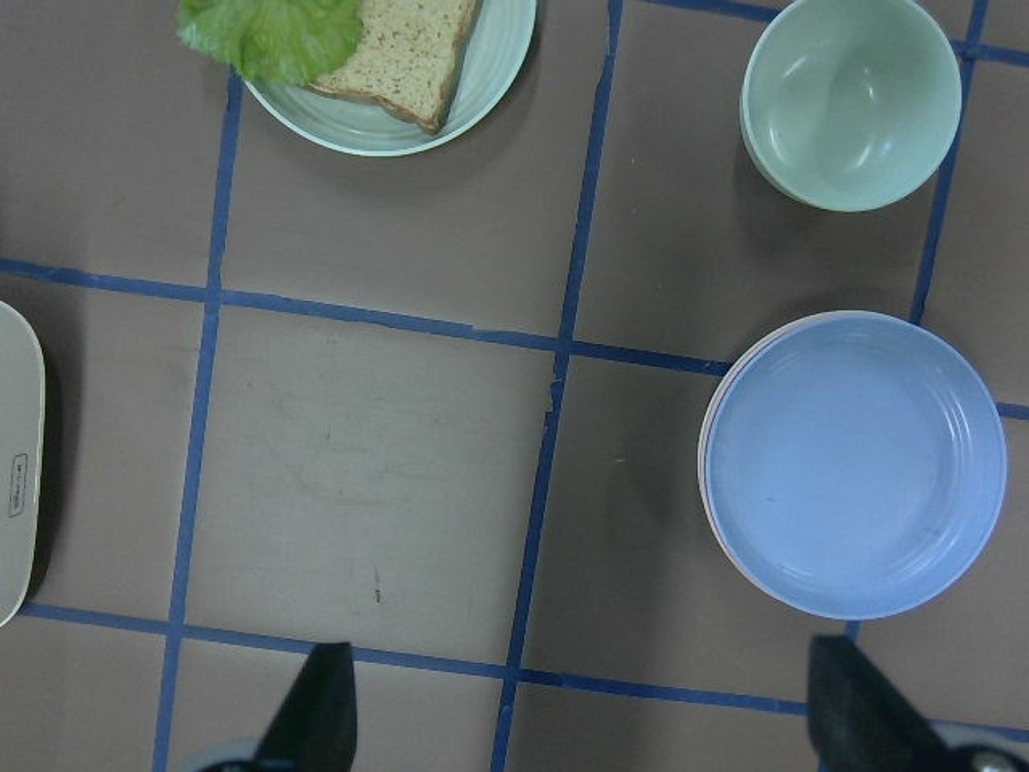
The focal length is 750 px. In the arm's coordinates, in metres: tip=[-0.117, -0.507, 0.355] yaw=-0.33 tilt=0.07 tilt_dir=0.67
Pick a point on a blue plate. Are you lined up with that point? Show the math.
Blue plate: at (856, 451)
Going straight down, the gripper lands at: (520, 443)
Error right in the picture ≈ 0.237 m
Error up in the picture ≈ -0.011 m
Picture right, in the arm's axes = (cos(yaw), sin(yaw)) = (cos(-0.33), sin(-0.33)) = (0.946, -0.324)
Picture up, in the arm's axes = (-sin(yaw), cos(yaw)) = (0.324, 0.946)
Move = error right * picture right + error up * picture up = 0.237 * (0.946, -0.324) + (-0.011) * (0.324, 0.946) = (0.221, -0.087) m
Goal = tip + move = (-0.117, -0.507) + (0.221, -0.087) = (0.104, -0.594) m
Length of the move = sqrt(0.221^2 + (-0.087)^2) = 0.238 m
Lined up (within 0.02 m)? 0.238 >= 0.02, so no
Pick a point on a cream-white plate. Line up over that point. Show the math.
Cream-white plate: at (348, 127)
Going straight down, the gripper lands at: (520, 443)
Error right in the picture ≈ -0.111 m
Error up in the picture ≈ 0.215 m
Picture right, in the arm's axes = (cos(yaw), sin(yaw)) = (cos(-0.33), sin(-0.33)) = (0.946, -0.324)
Picture up, in the arm's axes = (-sin(yaw), cos(yaw)) = (0.324, 0.946)
Move = error right * picture right + error up * picture up = -0.111 * (0.946, -0.324) + 0.215 * (0.324, 0.946) = (-0.035, 0.239) m
Goal = tip + move = (-0.117, -0.507) + (-0.035, 0.239) = (-0.152, -0.268) m
Length of the move = sqrt((-0.035)^2 + 0.239^2) = 0.242 m
Already lined up (within 0.02 m)? 0.242 >= 0.02, so no
